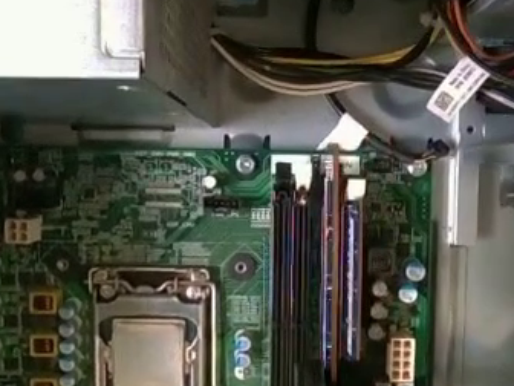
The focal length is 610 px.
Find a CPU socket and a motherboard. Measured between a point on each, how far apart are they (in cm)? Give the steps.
CPU socket: at (155, 313), depth ~ 25.2 cm
Motherboard: at (66, 302), depth ~ 24.8 cm
Offset across the image ~ 3.6 cm
Depth offset = 25.2 - 24.8 = 0.4 cm
Distance = sqrt(offset across the image**2 + depth offset**2) = sqrt(3.6**2 + 0.4**2) = 3.6 cm
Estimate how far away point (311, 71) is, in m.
0.25
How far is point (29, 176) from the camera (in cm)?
25.0
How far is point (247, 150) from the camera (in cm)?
25.3
